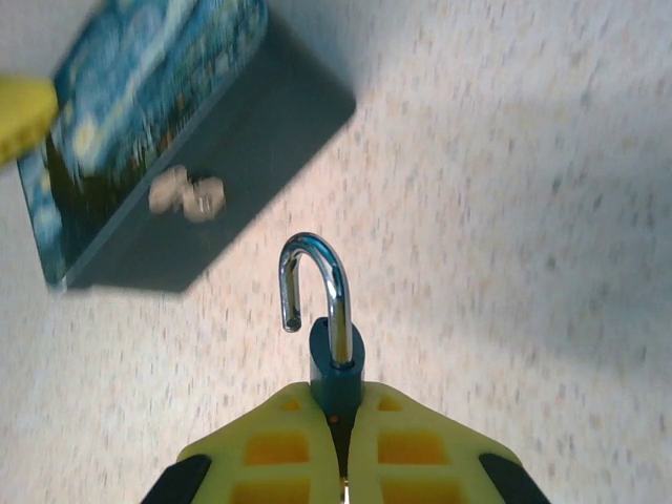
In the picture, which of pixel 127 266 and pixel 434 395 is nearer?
pixel 434 395

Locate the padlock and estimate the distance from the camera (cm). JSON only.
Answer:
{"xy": [336, 370], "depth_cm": 7.8}

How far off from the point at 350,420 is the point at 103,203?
169 mm

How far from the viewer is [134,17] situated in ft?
0.657

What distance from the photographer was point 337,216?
21.3cm

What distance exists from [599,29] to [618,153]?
0.174 feet

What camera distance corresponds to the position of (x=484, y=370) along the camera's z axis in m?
0.165

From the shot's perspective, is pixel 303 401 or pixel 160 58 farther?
pixel 160 58

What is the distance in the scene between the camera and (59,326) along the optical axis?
336mm

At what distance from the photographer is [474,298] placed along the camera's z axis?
6.76 inches

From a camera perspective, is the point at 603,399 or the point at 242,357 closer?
the point at 603,399

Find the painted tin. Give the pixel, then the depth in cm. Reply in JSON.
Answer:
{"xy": [137, 95], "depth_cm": 18.9}

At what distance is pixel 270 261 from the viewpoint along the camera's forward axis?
231mm

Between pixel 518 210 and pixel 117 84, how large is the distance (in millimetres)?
196

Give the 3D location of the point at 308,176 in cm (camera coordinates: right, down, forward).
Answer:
(-1.6, -4.4, 22.7)

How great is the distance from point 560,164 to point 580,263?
4.0 centimetres

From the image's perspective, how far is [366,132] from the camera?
0.694 ft

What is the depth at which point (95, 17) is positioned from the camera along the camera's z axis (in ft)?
0.726

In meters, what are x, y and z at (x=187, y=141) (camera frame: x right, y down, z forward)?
(-0.061, -0.047, 0.168)
